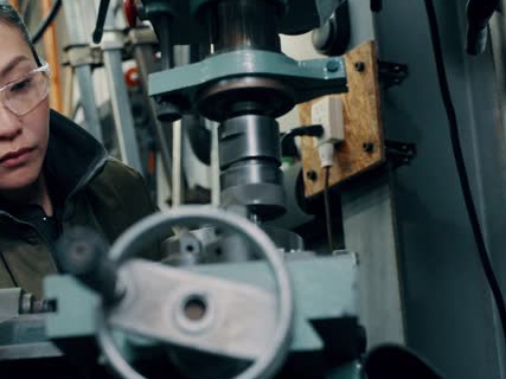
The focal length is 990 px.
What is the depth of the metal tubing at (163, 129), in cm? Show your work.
Edge pixels: (147, 43), (183, 186)
Actual span ≈ 37.8 cm
Span in pixels = sqrt((183 - 147)^2 + (186 - 43)^2) = 147 px
Depth = focal length * actual span / span in pixels = 990 * 37.8 / 147 = 254.6 cm
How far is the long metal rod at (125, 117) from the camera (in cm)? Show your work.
Edge pixels: (108, 43), (133, 168)
Actual span ≈ 30.9 cm
Span in pixels = sqrt((133 - 108)^2 + (168 - 43)^2) = 127 px
Depth = focal length * actual span / span in pixels = 990 * 30.9 / 127 = 240.9 cm
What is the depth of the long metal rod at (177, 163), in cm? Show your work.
Edge pixels: (177, 120), (176, 206)
Actual span ≈ 20.4 cm
Span in pixels = sqrt((177 - 176)^2 + (206 - 120)^2) = 86 px
Depth = focal length * actual span / span in pixels = 990 * 20.4 / 86 = 234.8 cm
